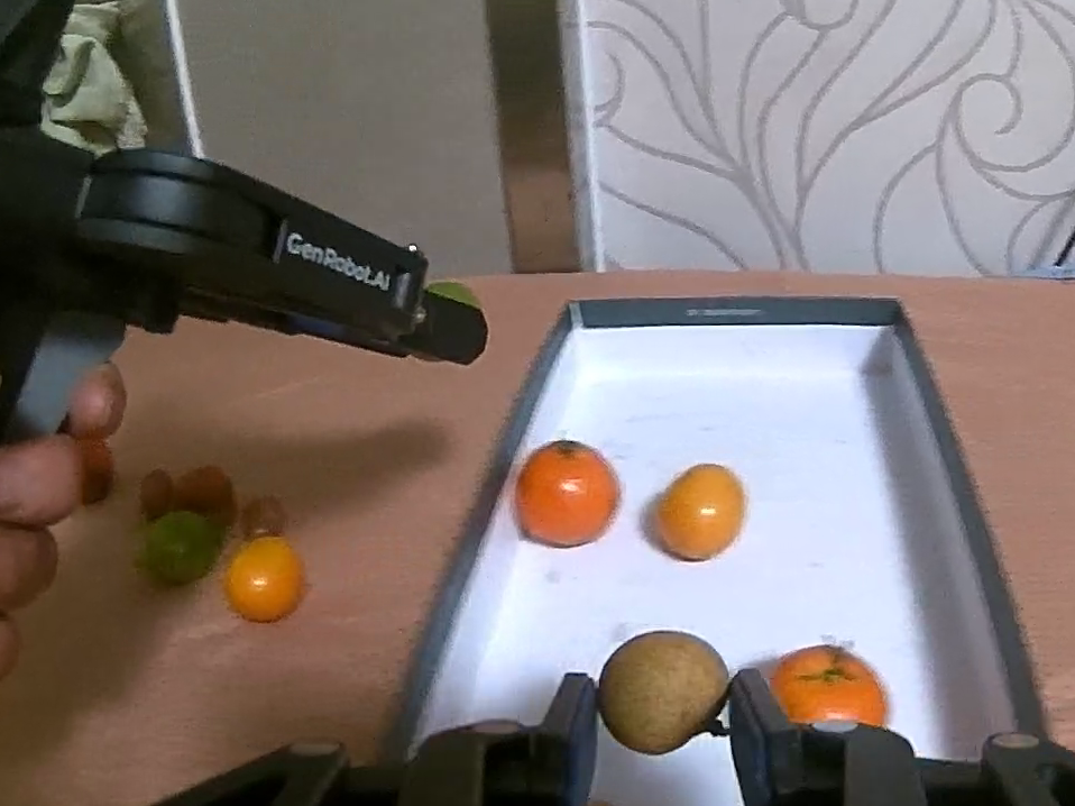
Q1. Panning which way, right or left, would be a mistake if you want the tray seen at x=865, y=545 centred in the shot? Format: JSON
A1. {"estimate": "left"}

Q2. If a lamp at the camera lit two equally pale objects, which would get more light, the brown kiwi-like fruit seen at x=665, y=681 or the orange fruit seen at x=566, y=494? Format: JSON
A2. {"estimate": "the brown kiwi-like fruit"}

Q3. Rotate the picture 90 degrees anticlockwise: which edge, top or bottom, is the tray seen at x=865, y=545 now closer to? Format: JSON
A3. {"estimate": "top"}

